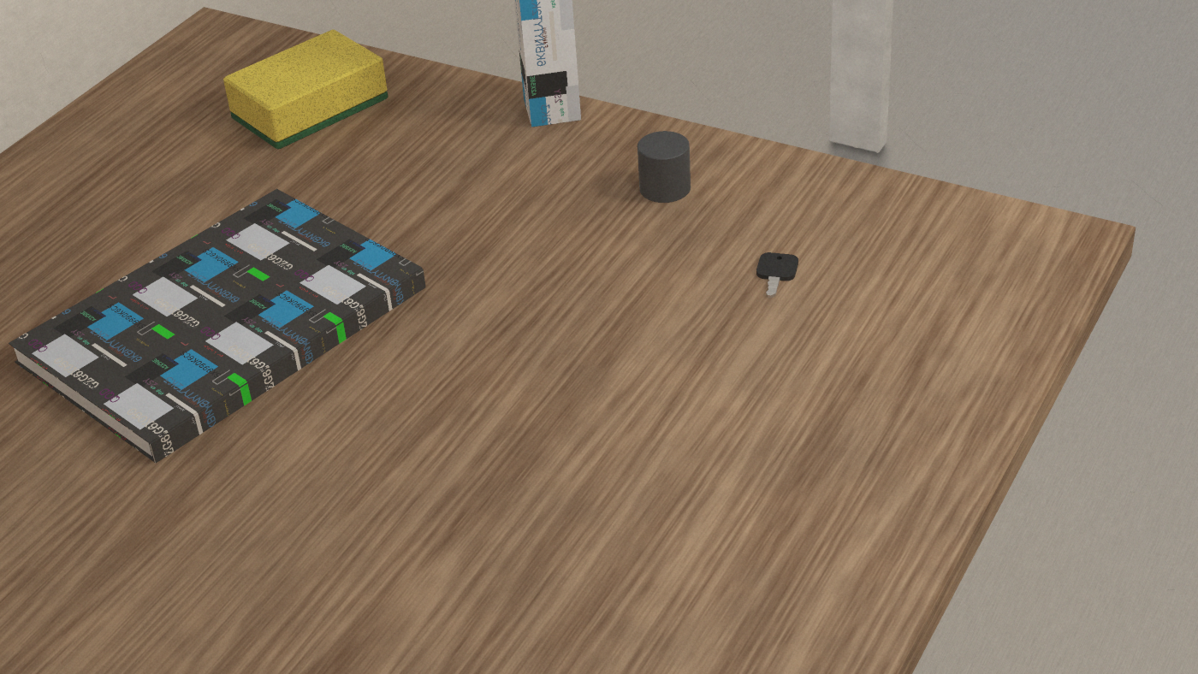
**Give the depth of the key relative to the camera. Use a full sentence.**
The scene depth at the key is 129 cm.

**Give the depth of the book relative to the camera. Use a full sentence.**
The scene depth at the book is 126 cm.

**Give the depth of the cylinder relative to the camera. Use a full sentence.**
The scene depth at the cylinder is 135 cm.

